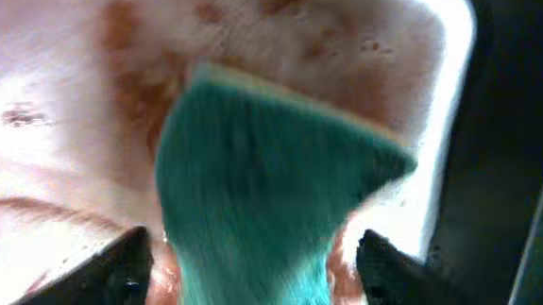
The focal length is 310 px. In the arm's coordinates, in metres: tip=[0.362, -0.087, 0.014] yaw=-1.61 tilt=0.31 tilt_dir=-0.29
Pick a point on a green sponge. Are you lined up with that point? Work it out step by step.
Green sponge: pixel (271, 182)
Going straight down, the gripper lands at: (248, 227)
Error right in the picture ≈ 0.007 m
Error up in the picture ≈ 0.016 m
Picture right, in the arm's axes = (cos(yaw), sin(yaw)) = (cos(-1.61), sin(-1.61)) = (-0.039, -0.999)
Picture up, in the arm's axes = (-sin(yaw), cos(yaw)) = (0.999, -0.039)
Move = error right × picture right + error up × picture up = 0.007 × (-0.039, -0.999) + 0.016 × (0.999, -0.039) = (0.016, -0.008) m
Goal = tip + move = (0.362, -0.087) + (0.016, -0.008) = (0.378, -0.095) m
Length of the move = √(0.016² + (-0.008)²) = 0.018 m
Lined up (within 0.02 m)? 0.018 < 0.02, so yes
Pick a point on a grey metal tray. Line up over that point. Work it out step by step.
Grey metal tray: pixel (403, 31)
Going straight down, the gripper lands at: (248, 227)
Error right in the picture ≈ 0.051 m
Error up in the picture ≈ 0.067 m
Picture right, in the arm's axes = (cos(yaw), sin(yaw)) = (cos(-1.61), sin(-1.61)) = (-0.039, -0.999)
Picture up, in the arm's axes = (-sin(yaw), cos(yaw)) = (0.999, -0.039)
Move = error right × picture right + error up × picture up = 0.051 × (-0.039, -0.999) + 0.067 × (0.999, -0.039) = (0.065, -0.054) m
Goal = tip + move = (0.362, -0.087) + (0.065, -0.054) = (0.427, -0.141) m
Length of the move = √(0.065² + (-0.054)²) = 0.085 m
Lined up before the move (within 0.02 m)? 0.085 ≥ 0.02, so no
